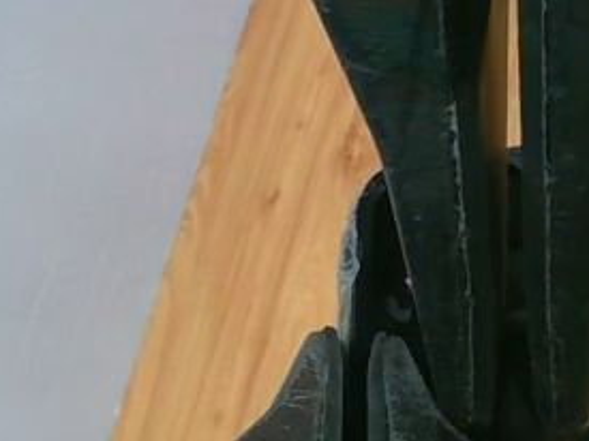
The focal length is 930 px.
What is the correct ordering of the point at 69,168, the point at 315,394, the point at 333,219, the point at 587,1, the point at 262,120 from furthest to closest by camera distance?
the point at 262,120
the point at 69,168
the point at 333,219
the point at 315,394
the point at 587,1

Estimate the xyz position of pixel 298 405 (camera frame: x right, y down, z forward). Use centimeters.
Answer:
(0.1, 2.2, 11.0)

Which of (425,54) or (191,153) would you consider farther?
(191,153)

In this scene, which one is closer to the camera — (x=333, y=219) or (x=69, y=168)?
(x=333, y=219)

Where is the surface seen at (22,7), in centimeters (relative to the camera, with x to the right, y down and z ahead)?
(-17.1, -13.5, 60.7)

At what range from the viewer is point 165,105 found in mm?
686

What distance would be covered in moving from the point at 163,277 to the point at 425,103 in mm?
603

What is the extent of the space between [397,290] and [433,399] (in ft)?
0.12

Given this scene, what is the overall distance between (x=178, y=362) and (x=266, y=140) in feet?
0.55

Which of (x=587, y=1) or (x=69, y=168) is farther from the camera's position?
(x=69, y=168)

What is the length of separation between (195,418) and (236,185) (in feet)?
0.55

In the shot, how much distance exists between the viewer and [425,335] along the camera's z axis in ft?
0.34

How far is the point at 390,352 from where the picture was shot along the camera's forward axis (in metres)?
0.13

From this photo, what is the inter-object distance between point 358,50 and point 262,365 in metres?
0.50

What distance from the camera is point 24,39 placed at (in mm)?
606

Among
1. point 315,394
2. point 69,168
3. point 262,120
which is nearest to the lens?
point 315,394

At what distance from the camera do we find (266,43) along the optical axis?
713mm

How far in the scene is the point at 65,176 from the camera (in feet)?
2.05

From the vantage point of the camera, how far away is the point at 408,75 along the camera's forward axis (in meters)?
0.08

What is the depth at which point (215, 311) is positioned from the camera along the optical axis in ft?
2.04

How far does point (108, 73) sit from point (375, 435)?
58.0cm

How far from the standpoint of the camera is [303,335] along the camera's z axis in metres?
0.56

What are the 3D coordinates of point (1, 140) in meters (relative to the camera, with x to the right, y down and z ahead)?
(-0.181, -0.049, 0.592)
